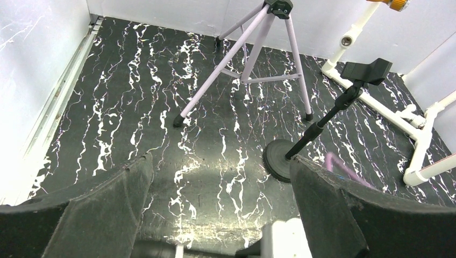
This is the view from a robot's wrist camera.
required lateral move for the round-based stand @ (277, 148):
right
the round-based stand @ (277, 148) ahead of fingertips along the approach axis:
241 mm
